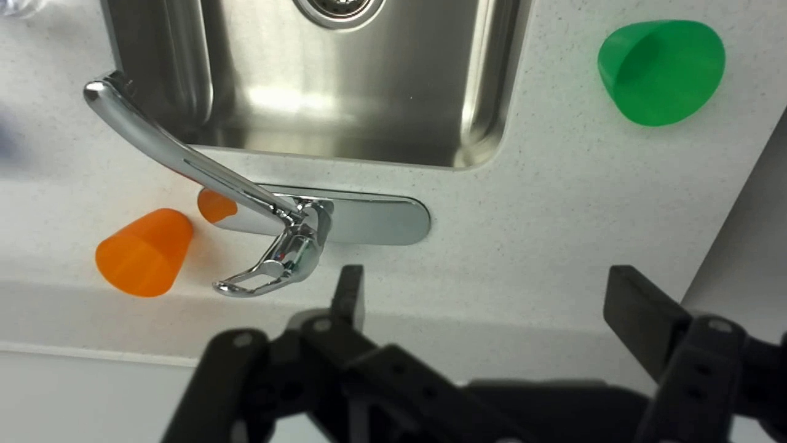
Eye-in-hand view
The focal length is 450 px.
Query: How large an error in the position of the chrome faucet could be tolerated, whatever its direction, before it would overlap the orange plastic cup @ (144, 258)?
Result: around 108 mm
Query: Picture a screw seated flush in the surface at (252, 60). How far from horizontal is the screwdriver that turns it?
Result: around 86 degrees
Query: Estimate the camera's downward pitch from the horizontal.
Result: around 59 degrees
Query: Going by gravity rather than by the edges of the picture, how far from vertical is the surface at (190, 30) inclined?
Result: around 45 degrees
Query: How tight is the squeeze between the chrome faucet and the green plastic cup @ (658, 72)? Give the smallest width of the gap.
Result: around 277 mm
